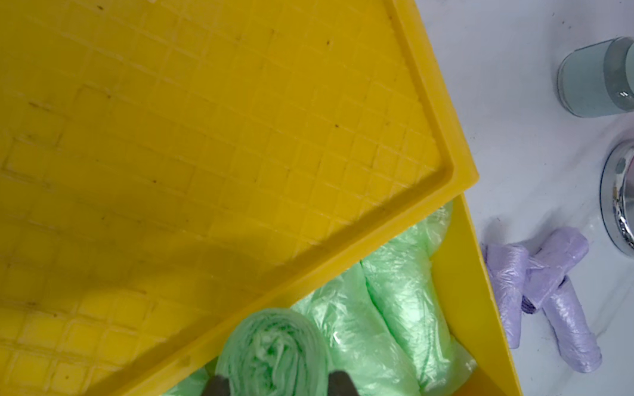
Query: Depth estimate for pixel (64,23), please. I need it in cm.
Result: Pixel (64,23) sits 10.1 cm from the camera.
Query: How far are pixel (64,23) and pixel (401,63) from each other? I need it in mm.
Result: Taking depth into account, pixel (64,23) and pixel (401,63) are 114 mm apart.
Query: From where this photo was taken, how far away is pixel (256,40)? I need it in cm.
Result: In this image, the depth of pixel (256,40) is roughly 12.7 cm.
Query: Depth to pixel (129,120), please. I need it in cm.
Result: In this image, the depth of pixel (129,120) is roughly 11.1 cm.
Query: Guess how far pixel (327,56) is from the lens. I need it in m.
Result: In this image, the depth of pixel (327,56) is roughly 0.139 m.
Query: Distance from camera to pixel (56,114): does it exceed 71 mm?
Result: Yes.
